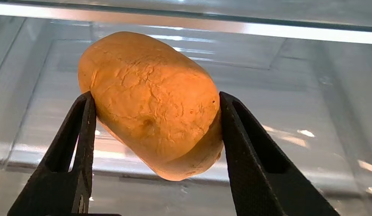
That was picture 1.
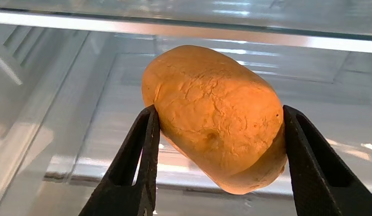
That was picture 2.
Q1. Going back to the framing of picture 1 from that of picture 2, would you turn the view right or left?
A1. right

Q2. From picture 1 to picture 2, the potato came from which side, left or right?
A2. left

